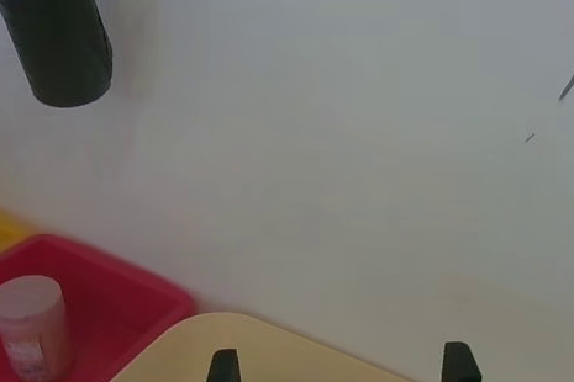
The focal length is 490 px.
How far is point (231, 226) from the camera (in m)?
0.38
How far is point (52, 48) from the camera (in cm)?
27.4
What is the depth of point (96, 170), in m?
0.41
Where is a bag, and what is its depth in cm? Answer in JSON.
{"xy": [49, 21], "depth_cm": 26.3}
